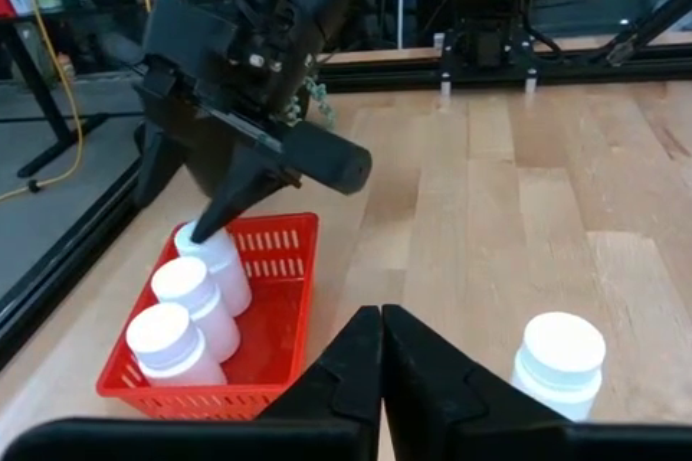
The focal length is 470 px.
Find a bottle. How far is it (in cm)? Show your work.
Location: (561, 352)
Opposite edges: (522, 345), (601, 380)
Size in the image = sqrt((601 - 522)^2 + (380 - 345)^2) = 86 px
Physical size ≈ 3.8 cm
Depth = focal length * physical size / size in the image = 470 * 3.8 / 86 = 20.8 cm
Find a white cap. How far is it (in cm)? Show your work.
Location: (161, 334)
Opposite edges: (135, 353), (189, 318)
Size in the image = sqrt((189 - 135)^2 + (353 - 318)^2) = 64 px
Physical size ≈ 3.3 cm
Depth = focal length * physical size / size in the image = 470 * 3.3 / 64 = 24.2 cm
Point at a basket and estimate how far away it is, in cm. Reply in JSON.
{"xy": [274, 239], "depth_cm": 35.4}
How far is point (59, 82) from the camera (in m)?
3.22
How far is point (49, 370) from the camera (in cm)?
33.5
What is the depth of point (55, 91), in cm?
321.2
